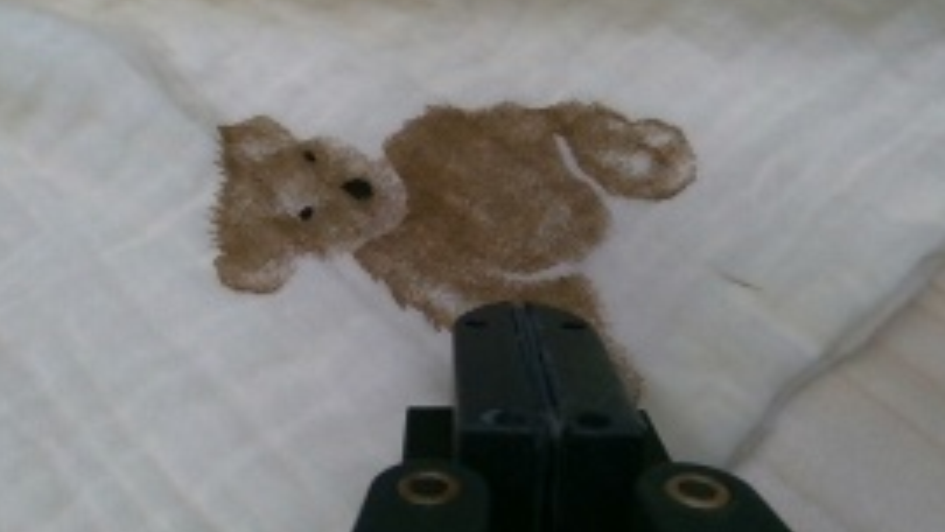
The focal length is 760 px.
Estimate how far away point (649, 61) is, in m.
0.140
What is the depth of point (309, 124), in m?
0.136
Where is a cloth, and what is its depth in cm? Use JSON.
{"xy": [29, 428], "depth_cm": 11.5}
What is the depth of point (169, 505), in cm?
11.0
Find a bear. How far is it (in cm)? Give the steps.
Position in the image: (470, 218)
Endpoints: (221, 145), (597, 244)
Apparent size = √((597 - 221)² + (244 - 145)²) = 389 px
Actual size ≈ 6.8 cm
Depth = focal length · actual size / apparent size = 760 · 6.8 / 389 = 13.3 cm
